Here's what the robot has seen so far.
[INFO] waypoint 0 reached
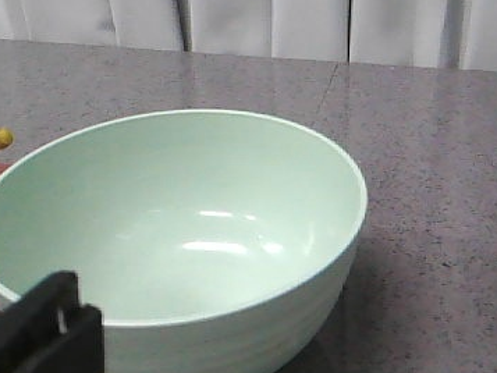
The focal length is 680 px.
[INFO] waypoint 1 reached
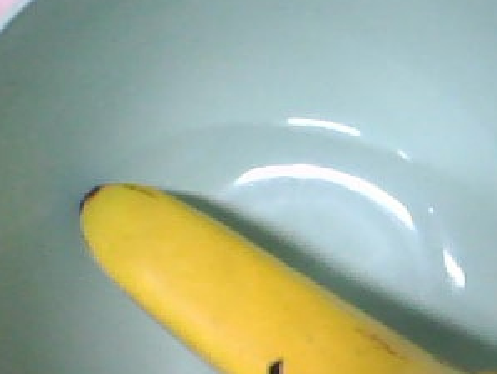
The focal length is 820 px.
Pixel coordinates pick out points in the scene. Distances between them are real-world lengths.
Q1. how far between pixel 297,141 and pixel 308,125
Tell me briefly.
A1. Roughly 0.7 cm.

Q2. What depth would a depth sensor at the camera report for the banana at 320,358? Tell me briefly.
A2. Somewhere near 21.8 cm.

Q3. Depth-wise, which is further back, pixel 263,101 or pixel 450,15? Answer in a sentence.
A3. Pixel 263,101 is the farther one.

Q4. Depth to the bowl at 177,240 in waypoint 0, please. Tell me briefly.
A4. 44.8 cm from the camera.

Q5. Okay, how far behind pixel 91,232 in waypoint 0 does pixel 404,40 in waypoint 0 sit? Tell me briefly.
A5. 31.8 cm, approximately.

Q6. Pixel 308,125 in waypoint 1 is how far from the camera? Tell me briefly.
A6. Somewhere near 29.5 cm.

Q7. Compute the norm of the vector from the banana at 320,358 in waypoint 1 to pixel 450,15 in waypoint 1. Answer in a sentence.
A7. That's roughly 10.3 cm.

